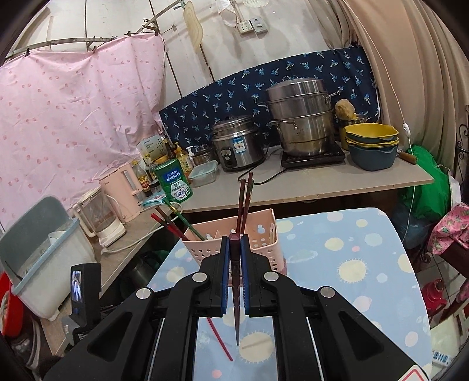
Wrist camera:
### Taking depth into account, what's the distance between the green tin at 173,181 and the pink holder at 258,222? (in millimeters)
524 millimeters

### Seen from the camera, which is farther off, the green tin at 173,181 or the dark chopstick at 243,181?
The green tin

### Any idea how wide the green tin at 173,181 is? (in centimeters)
11.8 centimeters

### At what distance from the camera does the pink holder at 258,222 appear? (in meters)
0.363 meters

